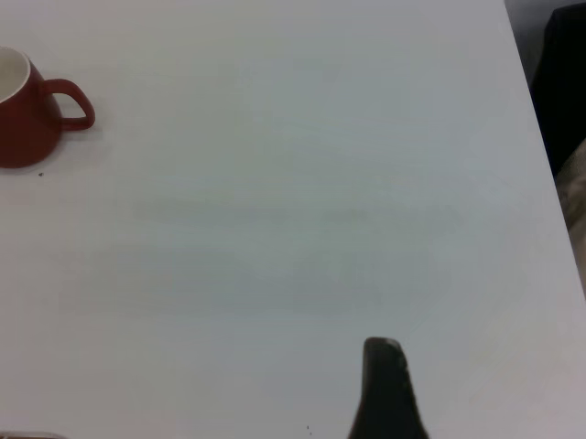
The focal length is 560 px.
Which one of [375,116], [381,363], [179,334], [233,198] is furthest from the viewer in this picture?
[375,116]

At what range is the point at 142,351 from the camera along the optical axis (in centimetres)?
46.6

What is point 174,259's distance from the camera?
508 millimetres

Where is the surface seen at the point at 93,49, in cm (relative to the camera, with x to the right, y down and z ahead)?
(-21.7, -19.6, 63.0)

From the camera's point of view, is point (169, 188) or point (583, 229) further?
point (583, 229)

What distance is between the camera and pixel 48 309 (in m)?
0.482

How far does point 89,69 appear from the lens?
616 mm

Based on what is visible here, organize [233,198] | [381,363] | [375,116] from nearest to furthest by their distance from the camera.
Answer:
[381,363]
[233,198]
[375,116]

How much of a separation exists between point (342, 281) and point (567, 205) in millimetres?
331

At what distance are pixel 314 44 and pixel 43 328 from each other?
16.35 inches

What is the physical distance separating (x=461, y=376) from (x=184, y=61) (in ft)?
1.424

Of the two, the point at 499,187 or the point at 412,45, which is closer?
the point at 499,187

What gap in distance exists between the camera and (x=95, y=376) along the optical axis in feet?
1.493

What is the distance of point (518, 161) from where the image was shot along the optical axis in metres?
0.572

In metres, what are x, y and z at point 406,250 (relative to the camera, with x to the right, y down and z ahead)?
(0.111, 0.024, 0.519)

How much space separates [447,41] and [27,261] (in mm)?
507

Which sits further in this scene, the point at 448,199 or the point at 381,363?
the point at 448,199

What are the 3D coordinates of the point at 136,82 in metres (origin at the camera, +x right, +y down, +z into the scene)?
(-0.164, -0.154, 0.608)

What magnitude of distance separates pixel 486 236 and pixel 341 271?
5.67 inches

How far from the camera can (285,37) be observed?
2.125 ft

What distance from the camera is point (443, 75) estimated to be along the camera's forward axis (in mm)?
625

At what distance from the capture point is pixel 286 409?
0.446 meters

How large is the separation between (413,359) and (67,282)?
1.007 feet
